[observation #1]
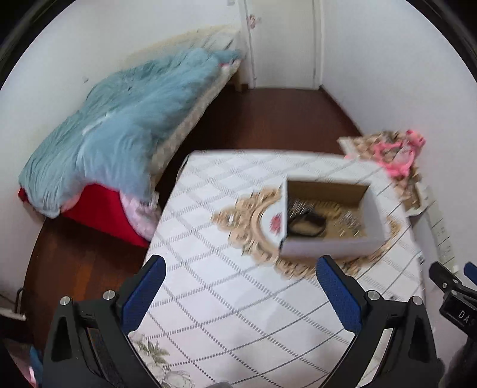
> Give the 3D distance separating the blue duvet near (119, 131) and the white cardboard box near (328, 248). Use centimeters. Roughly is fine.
Approximately 55 cm.
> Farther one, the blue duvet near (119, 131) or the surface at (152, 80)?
The surface at (152, 80) is more distant.
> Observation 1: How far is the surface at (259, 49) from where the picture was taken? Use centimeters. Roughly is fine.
About 165 cm.
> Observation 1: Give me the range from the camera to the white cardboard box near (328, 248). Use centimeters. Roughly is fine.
About 25 cm.
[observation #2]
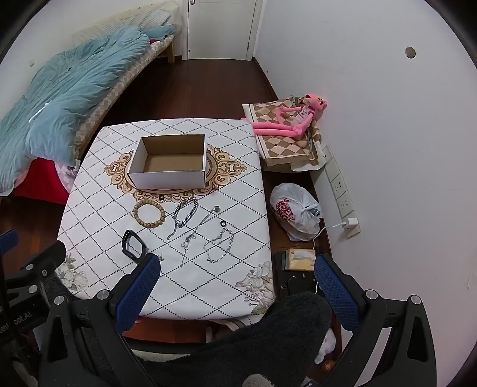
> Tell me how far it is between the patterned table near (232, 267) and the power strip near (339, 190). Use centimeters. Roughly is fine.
Somewhere around 62 cm.
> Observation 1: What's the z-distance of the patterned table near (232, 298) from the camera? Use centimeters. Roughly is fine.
It's 27 cm away.
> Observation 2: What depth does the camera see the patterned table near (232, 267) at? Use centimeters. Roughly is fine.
The camera is 37 cm from the patterned table near (232, 267).
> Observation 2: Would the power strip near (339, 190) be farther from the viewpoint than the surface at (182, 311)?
Yes
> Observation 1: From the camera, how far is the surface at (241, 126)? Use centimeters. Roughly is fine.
Close to 145 cm.
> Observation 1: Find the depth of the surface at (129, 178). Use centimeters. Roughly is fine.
Around 40 cm.
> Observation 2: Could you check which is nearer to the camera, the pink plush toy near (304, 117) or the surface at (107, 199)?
The surface at (107, 199) is nearer the lens.
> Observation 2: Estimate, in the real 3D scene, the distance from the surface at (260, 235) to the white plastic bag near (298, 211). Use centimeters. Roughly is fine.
Approximately 41 cm.
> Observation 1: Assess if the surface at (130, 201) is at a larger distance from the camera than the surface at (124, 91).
No
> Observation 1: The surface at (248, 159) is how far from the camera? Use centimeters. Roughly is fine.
47 cm, roughly.
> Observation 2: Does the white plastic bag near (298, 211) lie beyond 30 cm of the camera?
Yes
